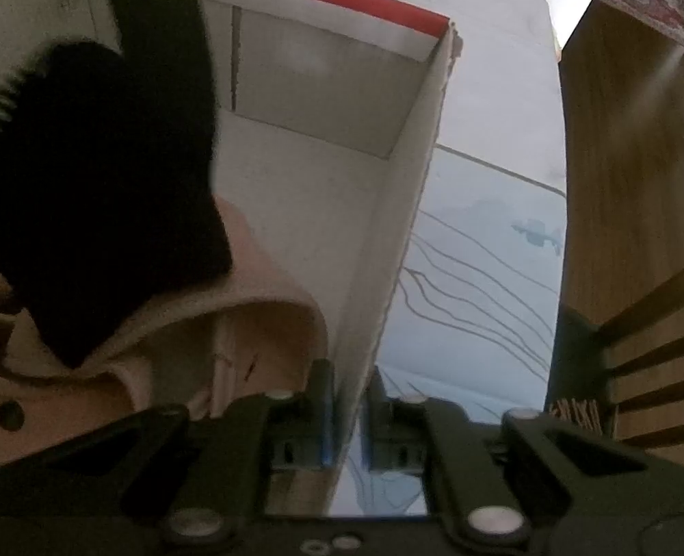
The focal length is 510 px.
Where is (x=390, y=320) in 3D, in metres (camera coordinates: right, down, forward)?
(0.024, 0.022, 0.257)

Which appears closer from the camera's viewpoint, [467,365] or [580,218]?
[467,365]

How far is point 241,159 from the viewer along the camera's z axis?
0.28 metres

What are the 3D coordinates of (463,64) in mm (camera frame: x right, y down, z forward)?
(91, -161, 351)

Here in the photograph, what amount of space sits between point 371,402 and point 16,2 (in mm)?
244

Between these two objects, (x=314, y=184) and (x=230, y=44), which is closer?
(x=230, y=44)

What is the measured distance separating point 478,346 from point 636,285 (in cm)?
114.3

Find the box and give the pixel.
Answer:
[407, 172]

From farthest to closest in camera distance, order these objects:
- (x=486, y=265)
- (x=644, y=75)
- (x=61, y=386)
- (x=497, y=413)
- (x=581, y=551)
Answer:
(x=644, y=75), (x=486, y=265), (x=497, y=413), (x=61, y=386), (x=581, y=551)

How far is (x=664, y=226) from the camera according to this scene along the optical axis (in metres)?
1.28

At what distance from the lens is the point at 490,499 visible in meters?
0.06

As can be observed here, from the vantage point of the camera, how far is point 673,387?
0.52m

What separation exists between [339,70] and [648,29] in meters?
2.33

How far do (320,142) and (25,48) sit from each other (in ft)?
0.59

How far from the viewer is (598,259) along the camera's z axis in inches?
46.53

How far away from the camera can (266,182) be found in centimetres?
27.7

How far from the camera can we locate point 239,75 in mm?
265

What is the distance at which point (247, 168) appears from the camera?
279 millimetres

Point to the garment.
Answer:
(167, 357)
